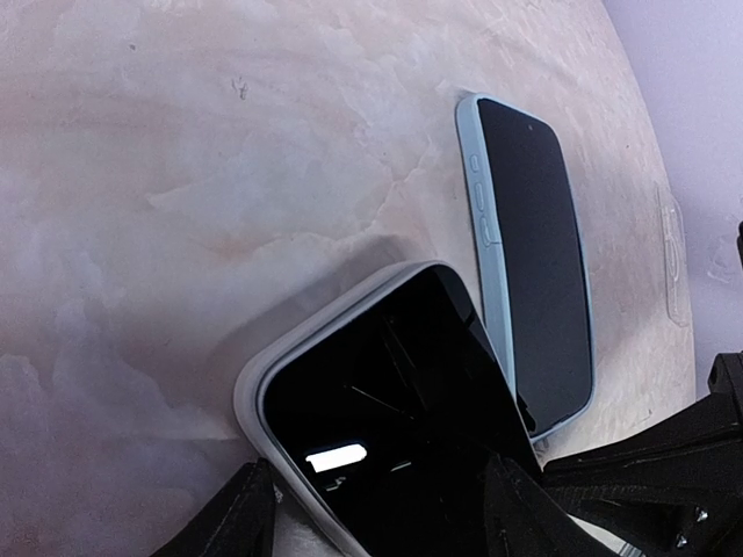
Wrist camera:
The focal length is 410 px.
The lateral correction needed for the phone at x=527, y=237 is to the right.
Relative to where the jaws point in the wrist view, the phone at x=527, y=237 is 0.031 m up.
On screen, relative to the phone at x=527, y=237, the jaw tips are lower.
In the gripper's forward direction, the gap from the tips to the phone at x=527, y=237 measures 0.093 m.
